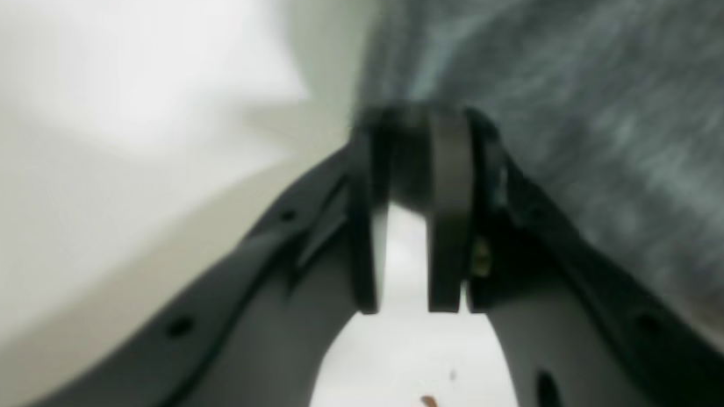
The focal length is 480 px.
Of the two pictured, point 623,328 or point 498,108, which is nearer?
point 623,328

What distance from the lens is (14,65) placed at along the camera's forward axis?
0.147 m

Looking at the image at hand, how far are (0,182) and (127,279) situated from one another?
0.047 meters

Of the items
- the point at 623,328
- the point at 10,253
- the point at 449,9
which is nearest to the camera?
the point at 623,328

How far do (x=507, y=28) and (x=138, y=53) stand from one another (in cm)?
10.3

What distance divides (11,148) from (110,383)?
12.3 cm

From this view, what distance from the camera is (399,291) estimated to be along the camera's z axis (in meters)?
0.141

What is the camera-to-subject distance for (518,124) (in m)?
0.116

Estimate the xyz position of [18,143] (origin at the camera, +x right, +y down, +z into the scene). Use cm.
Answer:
(-9.8, -1.8, 14.9)

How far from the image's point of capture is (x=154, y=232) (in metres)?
0.147

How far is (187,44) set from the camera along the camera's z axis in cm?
13.9

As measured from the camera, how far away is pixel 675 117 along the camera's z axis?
0.116 m

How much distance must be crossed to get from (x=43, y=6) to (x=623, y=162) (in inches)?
6.58

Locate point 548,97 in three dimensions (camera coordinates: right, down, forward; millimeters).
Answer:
(47, -27, 115)

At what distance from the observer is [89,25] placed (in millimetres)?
142

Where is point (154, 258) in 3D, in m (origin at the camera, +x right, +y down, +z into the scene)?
(-0.059, 0.015, 0.148)

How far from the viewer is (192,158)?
0.470ft

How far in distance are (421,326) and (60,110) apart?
121 millimetres

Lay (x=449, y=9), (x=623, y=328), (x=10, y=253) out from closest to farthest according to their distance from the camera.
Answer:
(x=623, y=328)
(x=449, y=9)
(x=10, y=253)

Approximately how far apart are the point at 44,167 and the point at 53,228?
18 mm

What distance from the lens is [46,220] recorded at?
15.1cm

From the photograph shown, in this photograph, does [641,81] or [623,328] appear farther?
[641,81]
